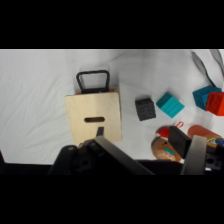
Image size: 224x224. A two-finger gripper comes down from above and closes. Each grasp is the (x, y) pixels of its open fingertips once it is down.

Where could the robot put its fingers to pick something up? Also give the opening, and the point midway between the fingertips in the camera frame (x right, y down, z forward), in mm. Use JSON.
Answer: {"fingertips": [[133, 111], [155, 106]], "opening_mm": 78, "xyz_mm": [115, -16, 431]}

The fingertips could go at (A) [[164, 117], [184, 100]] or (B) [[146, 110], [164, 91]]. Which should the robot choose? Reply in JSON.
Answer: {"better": "A", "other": "misses"}

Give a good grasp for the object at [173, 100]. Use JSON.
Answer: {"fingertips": [[161, 114], [177, 95]]}

